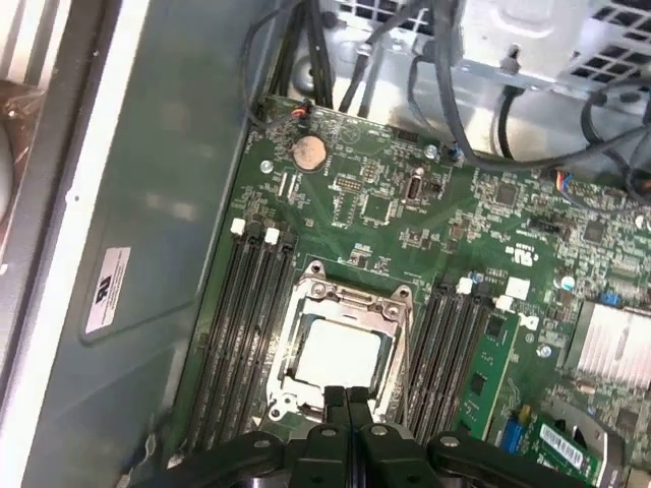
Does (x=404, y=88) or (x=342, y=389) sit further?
(x=404, y=88)

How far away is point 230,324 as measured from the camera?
0.246 m

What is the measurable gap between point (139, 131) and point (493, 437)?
0.838ft

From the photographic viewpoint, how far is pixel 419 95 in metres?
0.259

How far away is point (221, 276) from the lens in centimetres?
25.1

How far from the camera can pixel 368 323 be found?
24.1cm

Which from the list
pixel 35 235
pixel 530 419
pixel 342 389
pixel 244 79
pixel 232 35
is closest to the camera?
pixel 35 235

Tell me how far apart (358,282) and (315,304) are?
30 mm

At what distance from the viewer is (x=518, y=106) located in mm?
256

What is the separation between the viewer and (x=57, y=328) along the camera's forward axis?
10.2 centimetres

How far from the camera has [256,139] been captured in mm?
248

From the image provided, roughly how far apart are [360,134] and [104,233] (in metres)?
0.164

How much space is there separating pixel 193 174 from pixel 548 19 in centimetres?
16.6

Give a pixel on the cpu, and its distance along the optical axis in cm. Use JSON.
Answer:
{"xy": [340, 351], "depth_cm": 24.1}

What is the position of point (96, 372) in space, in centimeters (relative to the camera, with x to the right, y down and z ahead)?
(-8.5, 4.6, 14.9)

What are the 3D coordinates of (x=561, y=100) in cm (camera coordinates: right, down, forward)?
(15.4, -9.6, 25.8)

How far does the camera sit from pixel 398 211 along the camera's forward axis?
24.7 centimetres

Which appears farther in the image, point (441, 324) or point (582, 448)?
point (441, 324)
